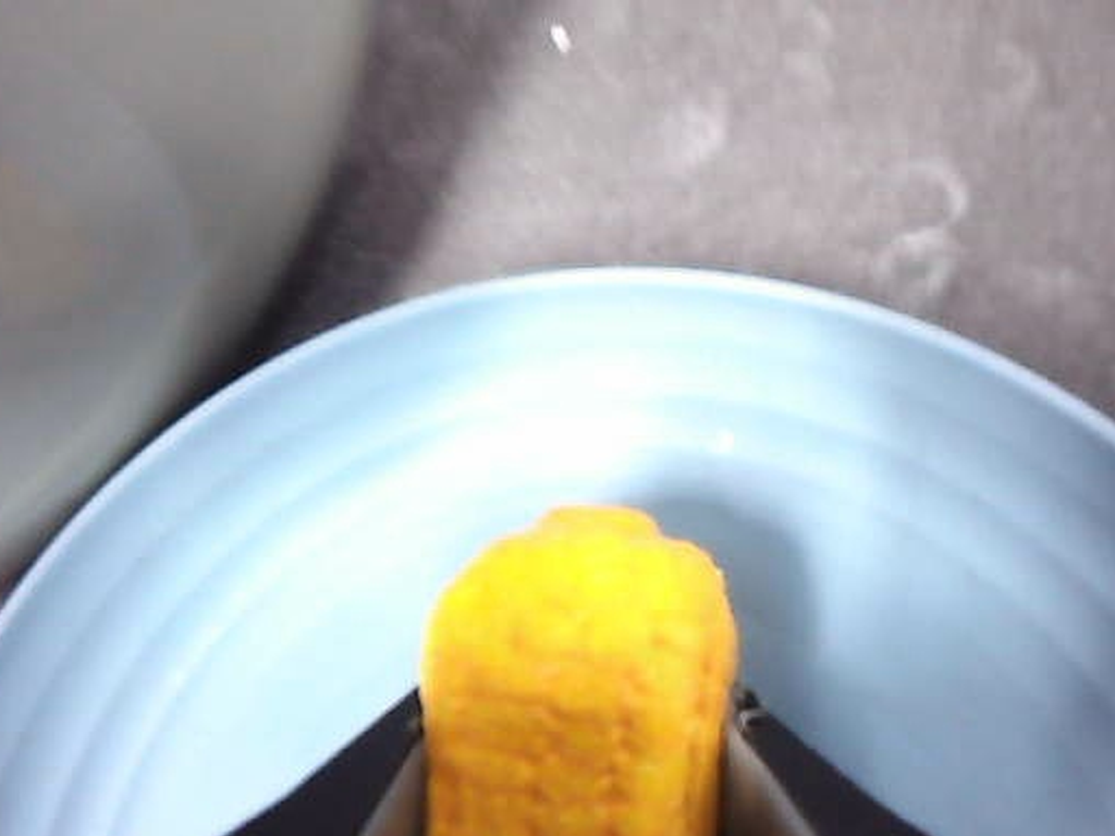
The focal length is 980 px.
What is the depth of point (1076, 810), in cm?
12.4
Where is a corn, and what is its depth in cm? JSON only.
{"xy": [582, 652], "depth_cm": 10.3}
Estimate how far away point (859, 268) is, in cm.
15.6
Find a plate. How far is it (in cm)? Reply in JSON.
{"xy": [998, 610], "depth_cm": 13.1}
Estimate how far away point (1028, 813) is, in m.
0.126
